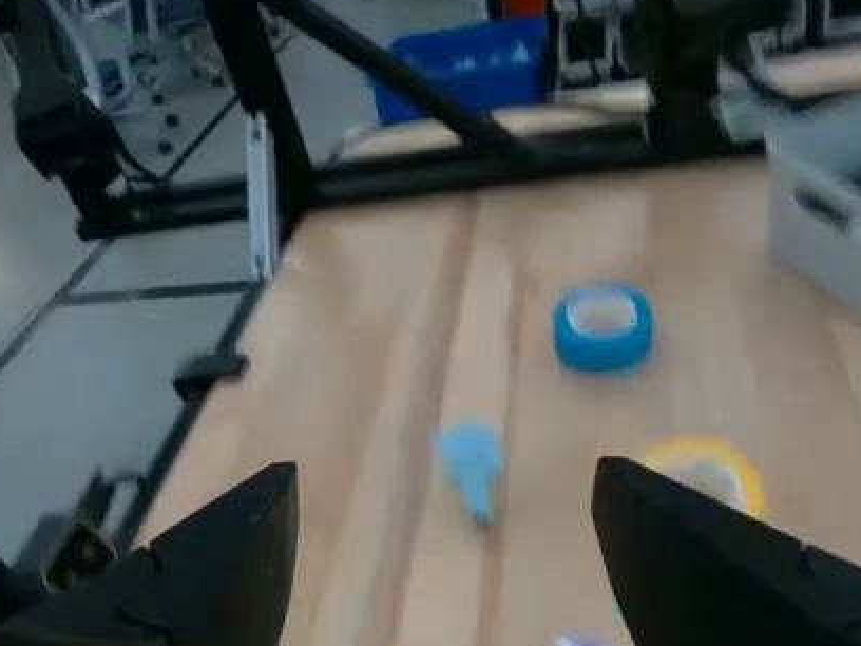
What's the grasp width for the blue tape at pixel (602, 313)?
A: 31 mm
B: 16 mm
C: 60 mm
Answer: C
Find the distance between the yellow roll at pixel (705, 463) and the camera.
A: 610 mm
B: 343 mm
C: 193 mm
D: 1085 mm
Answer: B
